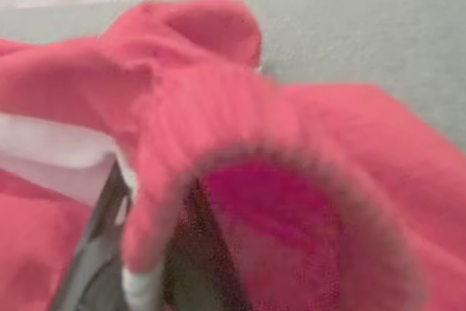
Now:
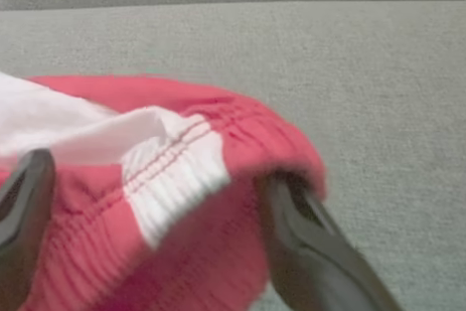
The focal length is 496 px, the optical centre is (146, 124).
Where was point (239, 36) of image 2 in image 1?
out of view
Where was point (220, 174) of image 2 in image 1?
moved
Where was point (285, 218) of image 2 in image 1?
on the gripper
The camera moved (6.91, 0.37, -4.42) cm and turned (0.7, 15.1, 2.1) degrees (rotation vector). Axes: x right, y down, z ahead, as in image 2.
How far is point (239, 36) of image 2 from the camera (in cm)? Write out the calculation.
Match in image 1: out of view, so can't triangulate
Depth by eye: about 29.6 cm
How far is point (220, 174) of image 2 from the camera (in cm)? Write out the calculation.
Match in image 1: it moved, so can't triangulate
Depth by eye: about 8.9 cm
